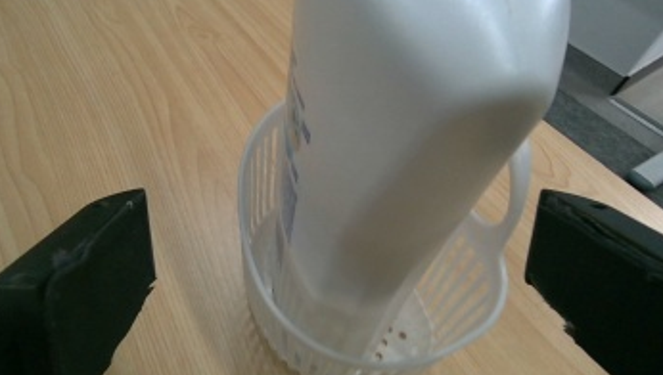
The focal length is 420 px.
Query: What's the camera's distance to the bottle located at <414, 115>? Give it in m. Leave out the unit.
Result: 0.077
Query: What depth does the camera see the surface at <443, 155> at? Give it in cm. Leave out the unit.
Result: 8.2
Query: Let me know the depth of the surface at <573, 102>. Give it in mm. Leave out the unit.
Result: 1312
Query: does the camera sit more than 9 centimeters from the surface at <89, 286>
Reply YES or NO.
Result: NO
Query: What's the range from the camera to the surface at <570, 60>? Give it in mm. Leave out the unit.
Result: 1400
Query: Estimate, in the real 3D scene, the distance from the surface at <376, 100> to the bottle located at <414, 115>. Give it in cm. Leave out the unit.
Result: 1.0
